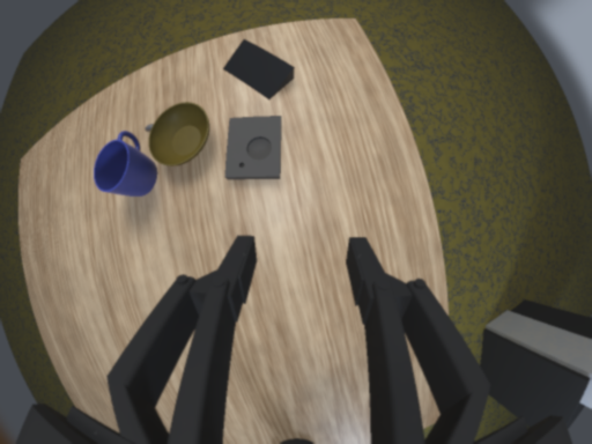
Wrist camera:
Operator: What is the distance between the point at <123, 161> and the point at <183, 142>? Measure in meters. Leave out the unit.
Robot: 0.12
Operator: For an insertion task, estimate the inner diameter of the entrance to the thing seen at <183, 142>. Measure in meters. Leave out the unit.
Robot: 0.11
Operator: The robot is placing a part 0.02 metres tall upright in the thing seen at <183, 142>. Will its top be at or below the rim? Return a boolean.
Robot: true
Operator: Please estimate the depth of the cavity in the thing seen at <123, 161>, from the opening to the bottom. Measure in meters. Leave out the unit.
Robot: 0.09
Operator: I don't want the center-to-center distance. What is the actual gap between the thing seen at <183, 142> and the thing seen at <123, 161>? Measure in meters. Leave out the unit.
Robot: 0.01
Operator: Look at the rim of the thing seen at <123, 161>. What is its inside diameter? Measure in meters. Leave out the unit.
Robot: 0.08
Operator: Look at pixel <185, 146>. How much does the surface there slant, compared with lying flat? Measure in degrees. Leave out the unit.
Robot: 0
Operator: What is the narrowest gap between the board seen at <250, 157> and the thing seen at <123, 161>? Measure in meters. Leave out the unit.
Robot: 0.13
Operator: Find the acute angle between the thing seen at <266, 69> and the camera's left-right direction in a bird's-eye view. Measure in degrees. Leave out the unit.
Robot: 41
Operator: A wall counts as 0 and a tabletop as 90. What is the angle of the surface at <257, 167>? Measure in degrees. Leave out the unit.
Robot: 90
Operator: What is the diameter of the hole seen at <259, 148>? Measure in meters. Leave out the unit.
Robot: 0.04
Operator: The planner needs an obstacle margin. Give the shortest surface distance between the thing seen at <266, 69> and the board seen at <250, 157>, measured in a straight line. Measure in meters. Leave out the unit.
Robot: 0.04
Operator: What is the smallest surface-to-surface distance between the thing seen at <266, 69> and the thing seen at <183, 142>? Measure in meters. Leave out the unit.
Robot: 0.10
